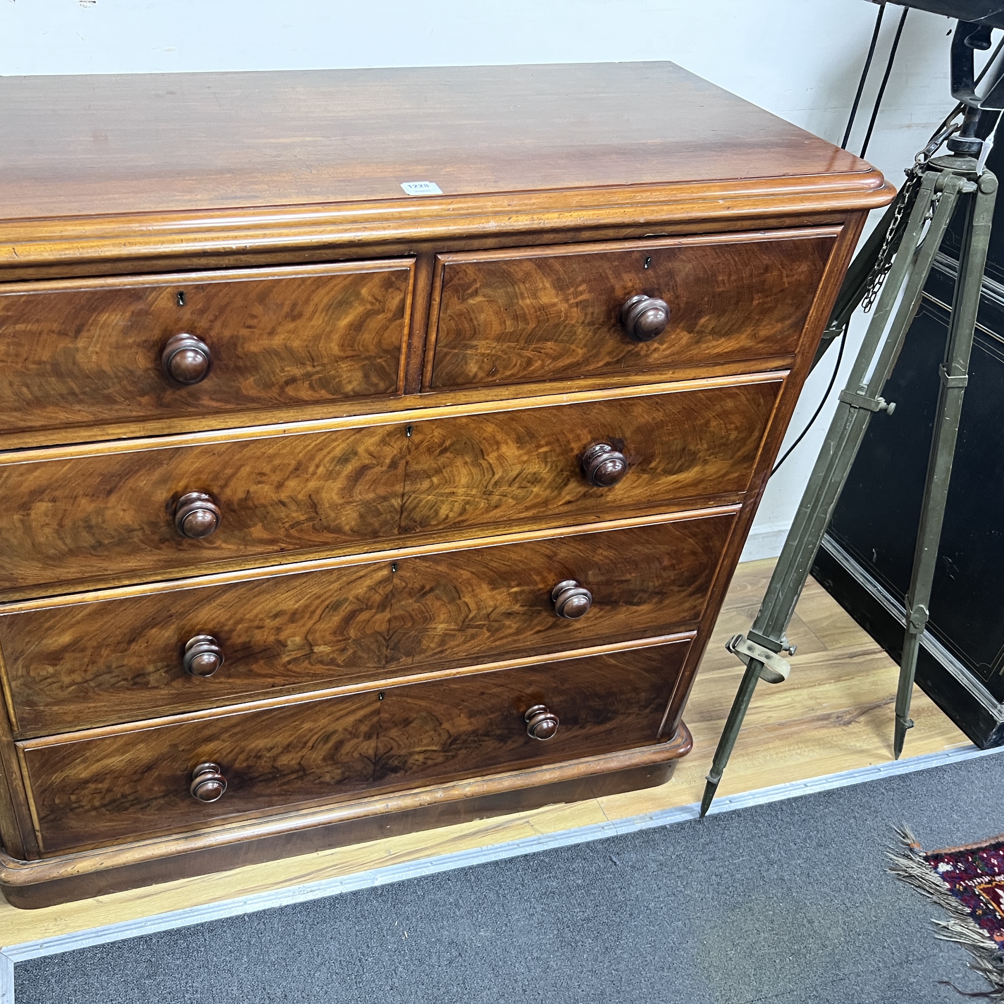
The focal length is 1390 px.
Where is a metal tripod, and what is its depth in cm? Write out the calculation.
Location: (856, 422)
Opposite edges: (701, 813), (964, 154)
Size in pixels = sqrt((964 - 701)^2 + (813 - 154)^2) = 710 px
Real size ≈ 96.4 cm
Distance = focal length * real size / size in pixels = 1390 * 96.4 / 710 = 188.7 cm
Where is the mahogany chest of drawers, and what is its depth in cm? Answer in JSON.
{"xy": [334, 433], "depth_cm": 165.3}
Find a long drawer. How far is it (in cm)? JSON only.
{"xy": [349, 481], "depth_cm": 169.7}
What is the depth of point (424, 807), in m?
2.13
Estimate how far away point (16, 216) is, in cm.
145.9
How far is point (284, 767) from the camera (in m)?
1.99
